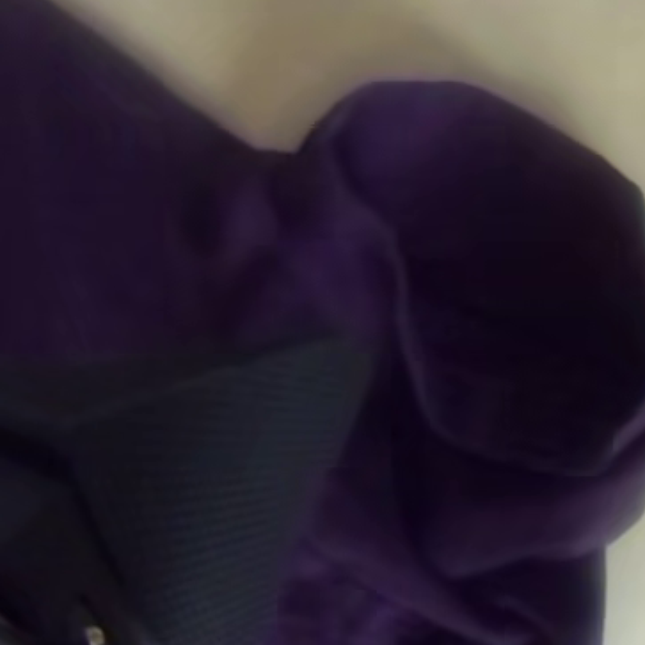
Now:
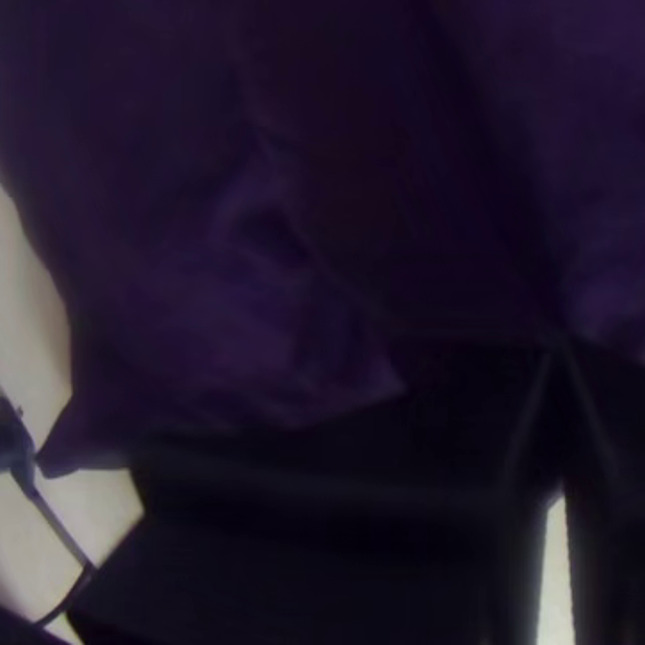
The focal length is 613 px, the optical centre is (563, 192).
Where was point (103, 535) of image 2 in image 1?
out of view
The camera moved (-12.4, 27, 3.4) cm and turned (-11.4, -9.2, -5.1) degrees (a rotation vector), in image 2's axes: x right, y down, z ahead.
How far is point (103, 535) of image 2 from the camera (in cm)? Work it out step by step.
Same point in image 1: out of view, so can't triangulate
Depth: about 20.8 cm
